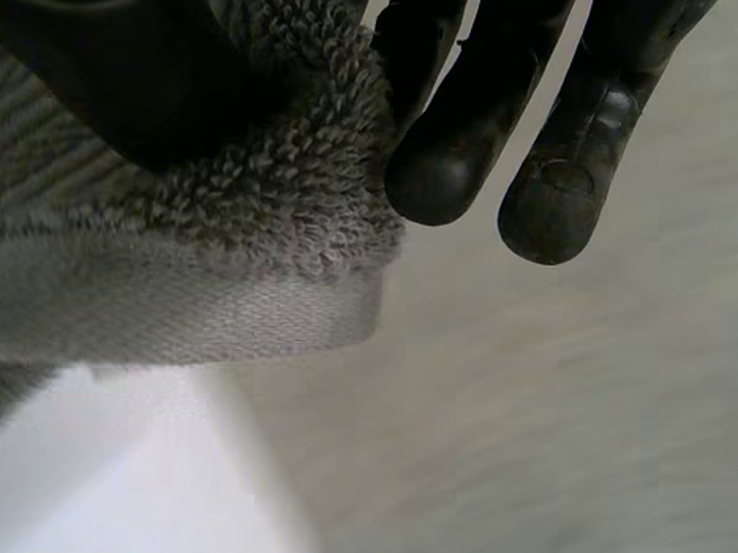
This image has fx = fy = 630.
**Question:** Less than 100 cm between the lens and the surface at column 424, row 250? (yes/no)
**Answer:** yes

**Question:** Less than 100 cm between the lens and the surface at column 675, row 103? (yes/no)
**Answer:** yes

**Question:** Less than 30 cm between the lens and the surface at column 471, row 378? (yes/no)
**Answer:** no

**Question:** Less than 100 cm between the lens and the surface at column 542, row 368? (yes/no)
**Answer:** yes

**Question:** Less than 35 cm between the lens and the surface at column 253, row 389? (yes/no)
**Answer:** no

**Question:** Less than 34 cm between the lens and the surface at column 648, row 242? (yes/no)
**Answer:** no

